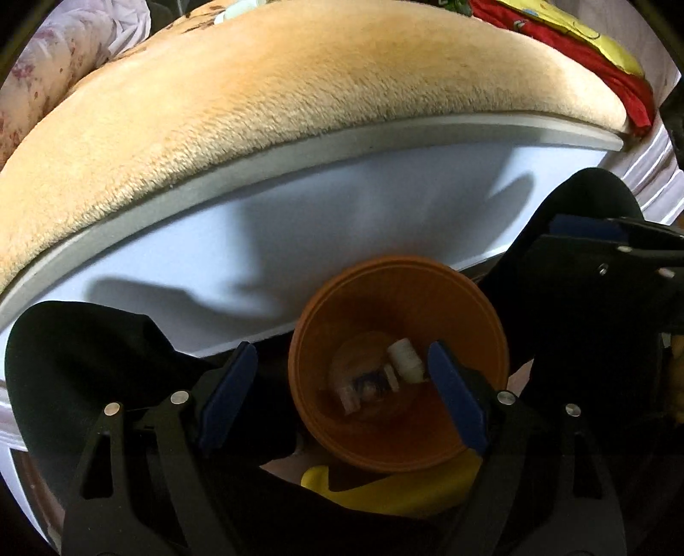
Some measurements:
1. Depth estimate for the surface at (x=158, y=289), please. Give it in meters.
It's roughly 0.211 meters from the lens.
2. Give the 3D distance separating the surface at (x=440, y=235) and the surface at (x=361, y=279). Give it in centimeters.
Estimated: 13.3 centimeters.
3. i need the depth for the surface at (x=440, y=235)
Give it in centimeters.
It's 33.8 centimeters away.
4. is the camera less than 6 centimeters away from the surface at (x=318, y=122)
no
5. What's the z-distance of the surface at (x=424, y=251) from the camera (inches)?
That's 14.6 inches.
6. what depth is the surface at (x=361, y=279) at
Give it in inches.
It's roughly 11.9 inches from the lens.
